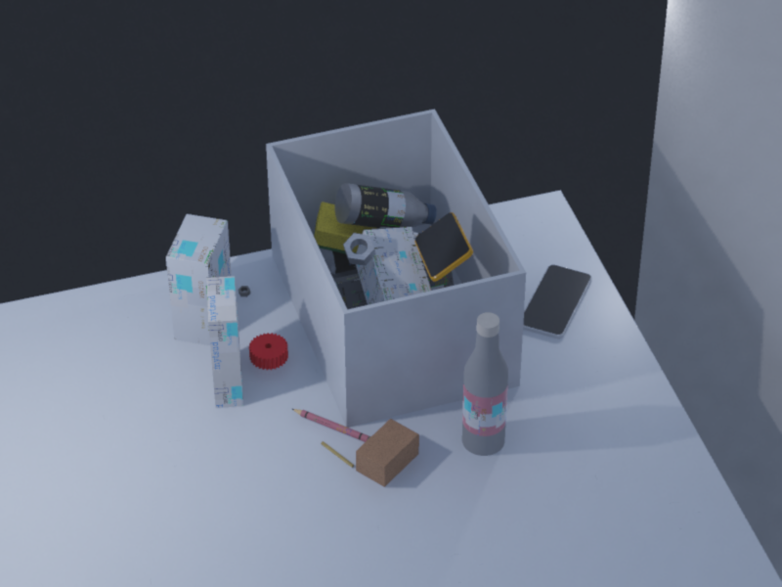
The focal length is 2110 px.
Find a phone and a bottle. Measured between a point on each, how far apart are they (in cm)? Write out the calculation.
Phone: pixel (555, 301), depth ≈ 314.5 cm
Bottle: pixel (485, 391), depth ≈ 284.3 cm
Gap in the image plane ≈ 16.8 cm
Depth gap = 314.5 - 284.3 = 30.2 cm
Total distance = √(gap in the image plane² + depth gap²) = √(16.8² + 30.2²) = 34.6 cm
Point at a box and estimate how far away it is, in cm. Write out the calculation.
Location: (192, 273)
Opposite edges: (195, 216), (204, 343)
Apparent span = √((204 - 195)² + (343 - 216)²) = 127 px
Actual span ≈ 18.9 cm
Distance = focal length · actual span / apparent span = 2110 · 18.9 / 127 = 314.0 cm
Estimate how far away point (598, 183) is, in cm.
471.5
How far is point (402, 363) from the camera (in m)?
2.918
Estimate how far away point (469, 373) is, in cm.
284.1
